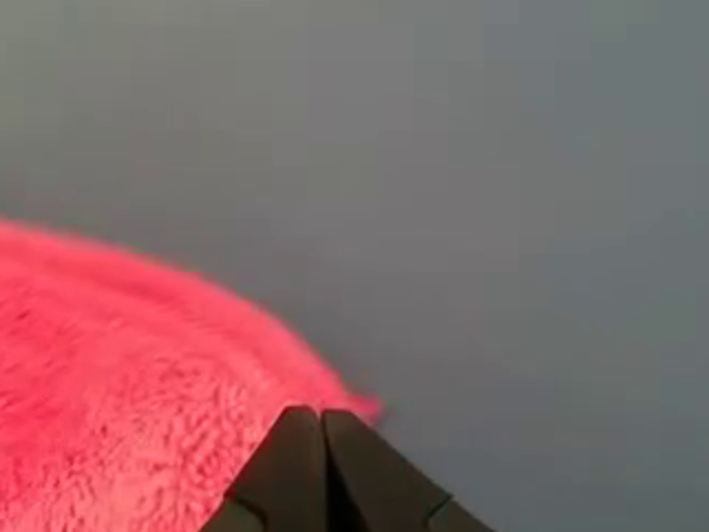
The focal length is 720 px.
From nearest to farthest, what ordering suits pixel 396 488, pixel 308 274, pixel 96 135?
pixel 396 488, pixel 308 274, pixel 96 135

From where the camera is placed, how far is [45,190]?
0.664ft

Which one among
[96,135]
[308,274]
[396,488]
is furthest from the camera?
[96,135]

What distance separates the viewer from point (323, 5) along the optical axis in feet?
0.599

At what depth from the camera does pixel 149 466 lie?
0.151m

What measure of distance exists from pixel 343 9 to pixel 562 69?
5.9 cm

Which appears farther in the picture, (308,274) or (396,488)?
(308,274)

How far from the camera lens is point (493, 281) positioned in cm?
13.4

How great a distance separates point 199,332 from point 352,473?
0.084 meters

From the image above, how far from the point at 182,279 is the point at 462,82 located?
7.4 cm

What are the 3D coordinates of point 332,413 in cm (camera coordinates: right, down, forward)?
(-0.3, 2.1, 10.3)

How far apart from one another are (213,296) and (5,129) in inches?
4.35

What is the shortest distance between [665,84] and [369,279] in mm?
61

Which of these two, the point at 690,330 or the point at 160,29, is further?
the point at 160,29

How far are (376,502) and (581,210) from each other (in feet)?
0.253

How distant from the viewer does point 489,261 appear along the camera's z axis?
13.6cm

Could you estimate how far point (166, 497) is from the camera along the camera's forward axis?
0.482 ft

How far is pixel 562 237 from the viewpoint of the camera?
132mm

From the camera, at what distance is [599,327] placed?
123 millimetres

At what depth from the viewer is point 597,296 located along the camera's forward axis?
0.125m

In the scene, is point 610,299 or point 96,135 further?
point 96,135

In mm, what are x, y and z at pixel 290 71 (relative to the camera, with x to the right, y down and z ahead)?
(-16, -47, 178)

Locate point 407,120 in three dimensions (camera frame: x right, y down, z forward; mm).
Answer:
(10, -30, 157)
